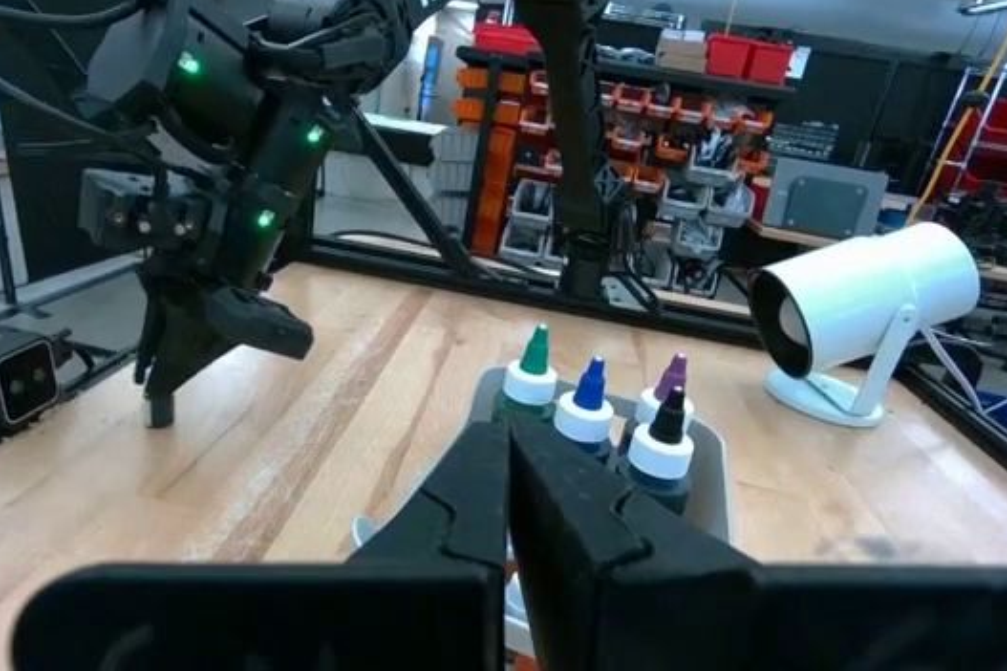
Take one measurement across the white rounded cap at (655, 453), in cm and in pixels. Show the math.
True size ≈ 2.7 cm
Edge pixels: (629, 448), (691, 460)
Size in the image = √((691 - 629)² + (460 - 448)²) = 63 px
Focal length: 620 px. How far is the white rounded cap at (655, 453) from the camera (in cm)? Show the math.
Depth = focal length × true size / size in the image = 620 × 2.7 / 63 = 26.6 cm
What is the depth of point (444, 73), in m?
4.368
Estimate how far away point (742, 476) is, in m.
0.452
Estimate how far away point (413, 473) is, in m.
0.401
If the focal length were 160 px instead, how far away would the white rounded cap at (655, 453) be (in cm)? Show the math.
Depth = focal length × true size / size in the image = 160 × 2.7 / 63 = 6.9 cm
